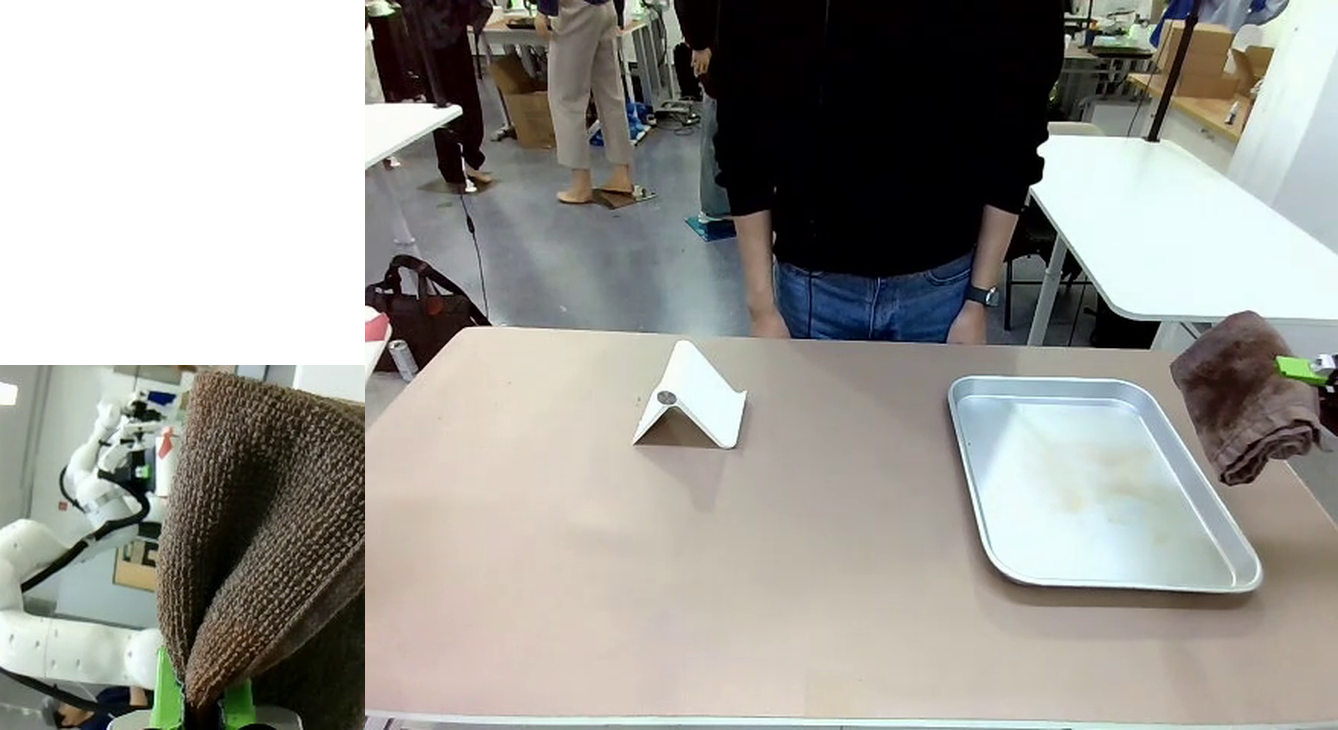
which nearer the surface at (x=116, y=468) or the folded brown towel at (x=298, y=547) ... The folded brown towel at (x=298, y=547)
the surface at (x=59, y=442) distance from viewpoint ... 533.6 cm
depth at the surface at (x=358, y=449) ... 10.8 cm
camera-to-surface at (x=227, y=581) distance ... 11.9 cm
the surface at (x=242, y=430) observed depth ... 11.7 cm
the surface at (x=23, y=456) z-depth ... 538.3 cm
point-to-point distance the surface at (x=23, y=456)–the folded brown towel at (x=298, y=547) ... 558.0 cm
